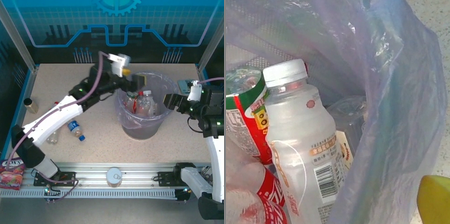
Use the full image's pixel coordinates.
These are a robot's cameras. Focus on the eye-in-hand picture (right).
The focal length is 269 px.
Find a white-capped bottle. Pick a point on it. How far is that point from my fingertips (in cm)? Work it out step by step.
Where the fingertips would meet: at (302, 190), depth ≈ 9.3 cm
White-capped bottle: at (300, 149), depth ≈ 23.2 cm
Forward = object depth − fingertip depth = 23.2 − 9.3 = 13.9 cm
Right of the fingertips ≈ 0.0 cm
Down from the fingertips ≈ 1.7 cm
Total distance = √(forward² + right² + down²) = √(13.9² + 0.0² + 1.7²) = 14.0 cm
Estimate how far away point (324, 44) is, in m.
0.248
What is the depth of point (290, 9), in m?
0.227
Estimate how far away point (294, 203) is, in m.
0.251
